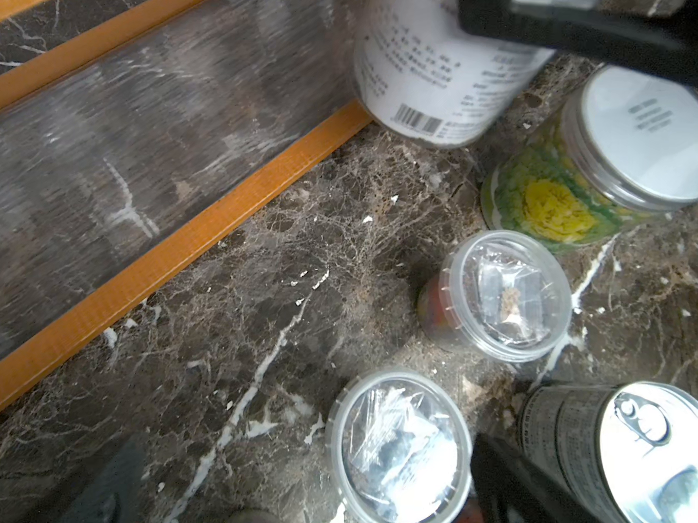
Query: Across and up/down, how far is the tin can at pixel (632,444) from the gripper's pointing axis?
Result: Right by 6.5 in, down by 2.8 in.
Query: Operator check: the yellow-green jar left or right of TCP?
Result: Right.
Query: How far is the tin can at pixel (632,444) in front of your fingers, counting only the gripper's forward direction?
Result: Around 2.1 in.
